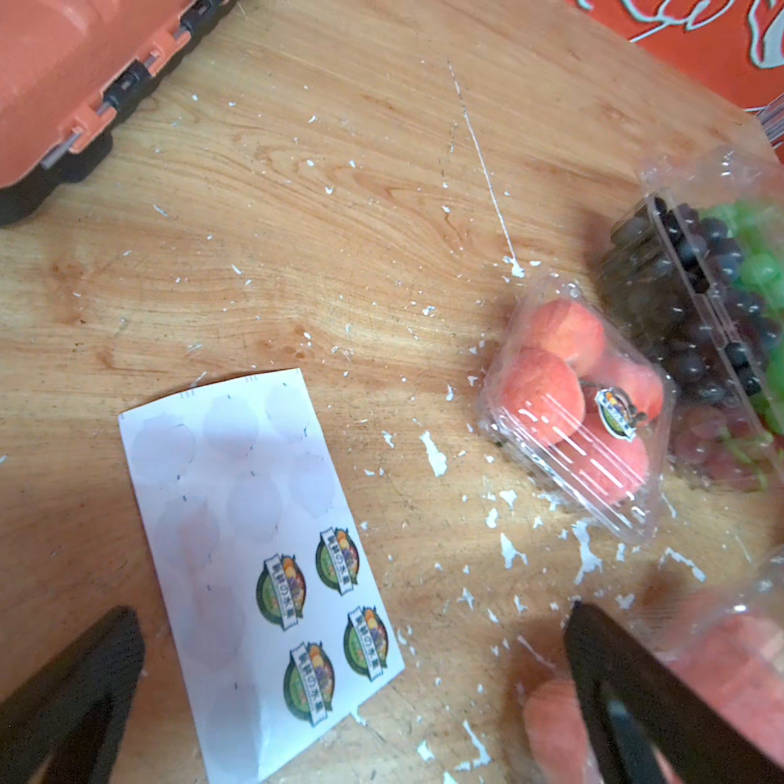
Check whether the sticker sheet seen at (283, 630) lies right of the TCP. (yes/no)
no
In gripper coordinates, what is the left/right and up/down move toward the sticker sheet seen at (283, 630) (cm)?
2 cm to the left, then 6 cm down
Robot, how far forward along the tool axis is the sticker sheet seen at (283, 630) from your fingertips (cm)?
4 cm
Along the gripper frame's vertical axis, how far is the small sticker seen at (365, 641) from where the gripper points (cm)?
7 cm down
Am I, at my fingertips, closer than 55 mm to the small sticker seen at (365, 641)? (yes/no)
no
